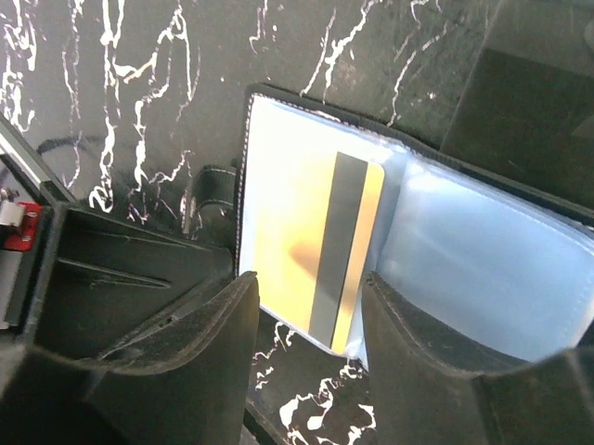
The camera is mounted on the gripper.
Operator: How much is the distance from pixel (551,328) to pixel (160,338), in meters? Tell me briefly.
Robot: roughly 0.103 meters
Operator: Pixel (184,164) — depth, in meters? Tell me briefly.
Robot: About 0.221 meters.
Operator: Can you tell how far pixel (351,266) is from the camera, in meters? Tell me briefly.
Robot: Depth: 0.151 meters.
Operator: How much more remote from the camera is pixel (551,328) than pixel (160,338), in meters? Tell me briefly.
Robot: Pixel (551,328) sits 0.024 meters further back.
Operator: distance from pixel (496,160) to pixel (184,164), in meters? Tell me briefly.
Robot: Around 0.161 meters.
Operator: Depth reading at pixel (496,160), in meters? Tell me briefly.
Robot: Looks like 0.111 meters.
Operator: How far is pixel (423,184) to pixel (157,45), in meters? Tell me briefly.
Robot: Around 0.158 meters.
